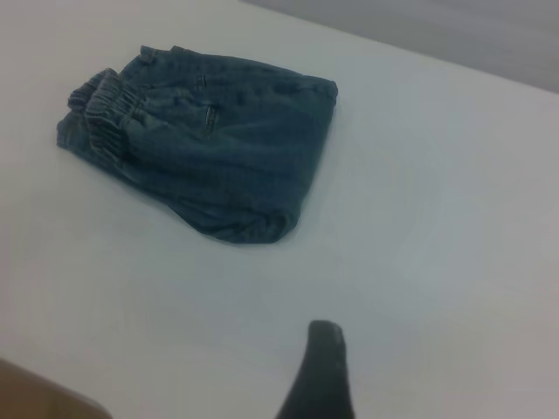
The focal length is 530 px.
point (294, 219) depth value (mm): 519
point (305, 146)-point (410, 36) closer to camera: point (305, 146)
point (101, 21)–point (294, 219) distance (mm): 450
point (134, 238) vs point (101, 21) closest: point (134, 238)
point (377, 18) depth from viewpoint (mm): 812
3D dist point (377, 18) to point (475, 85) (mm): 195
